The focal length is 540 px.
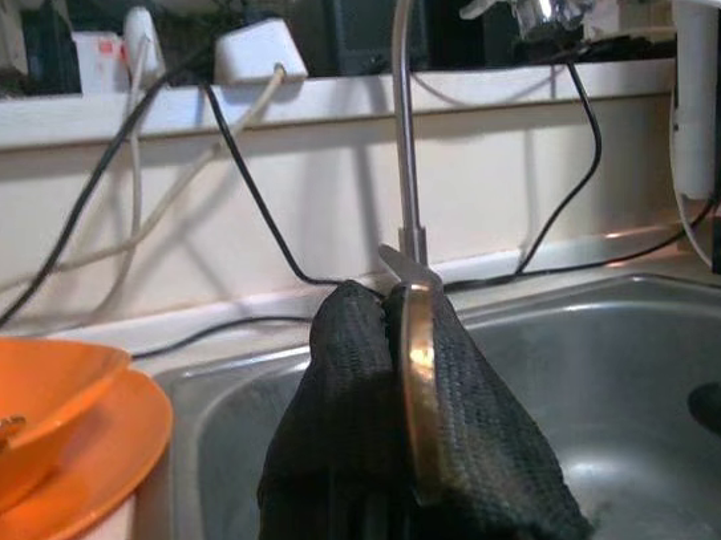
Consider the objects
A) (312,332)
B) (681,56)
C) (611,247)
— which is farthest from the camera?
(611,247)

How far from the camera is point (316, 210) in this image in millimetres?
565

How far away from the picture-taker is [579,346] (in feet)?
1.796

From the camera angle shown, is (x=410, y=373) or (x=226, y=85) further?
(x=226, y=85)

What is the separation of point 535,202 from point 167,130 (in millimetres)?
431

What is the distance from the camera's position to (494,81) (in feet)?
1.904

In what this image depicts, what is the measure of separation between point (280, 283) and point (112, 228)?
17.4 centimetres

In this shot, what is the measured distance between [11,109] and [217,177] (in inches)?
7.05

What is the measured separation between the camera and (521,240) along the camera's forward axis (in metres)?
0.663

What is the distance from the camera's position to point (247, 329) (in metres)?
0.541

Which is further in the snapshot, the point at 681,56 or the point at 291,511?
the point at 681,56

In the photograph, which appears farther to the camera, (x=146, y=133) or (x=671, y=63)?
(x=671, y=63)

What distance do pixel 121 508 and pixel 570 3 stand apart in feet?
1.278

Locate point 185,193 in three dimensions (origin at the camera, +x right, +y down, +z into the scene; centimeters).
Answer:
(-17.2, -7.5, 51.8)

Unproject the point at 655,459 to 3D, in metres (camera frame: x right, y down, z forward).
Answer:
(0.285, 0.185, 0.524)

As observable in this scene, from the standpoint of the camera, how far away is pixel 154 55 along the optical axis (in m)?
0.468

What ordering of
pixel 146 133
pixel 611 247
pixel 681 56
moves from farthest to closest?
1. pixel 611 247
2. pixel 681 56
3. pixel 146 133

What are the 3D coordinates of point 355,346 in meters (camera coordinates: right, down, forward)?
(-0.001, 0.011, 0.072)

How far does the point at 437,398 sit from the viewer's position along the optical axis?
0.063 meters

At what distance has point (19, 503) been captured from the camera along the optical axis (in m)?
0.271

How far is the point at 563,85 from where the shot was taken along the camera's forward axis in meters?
0.614

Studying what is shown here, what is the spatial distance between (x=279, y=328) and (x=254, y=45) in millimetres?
269

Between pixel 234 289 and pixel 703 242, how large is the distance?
20.69 inches
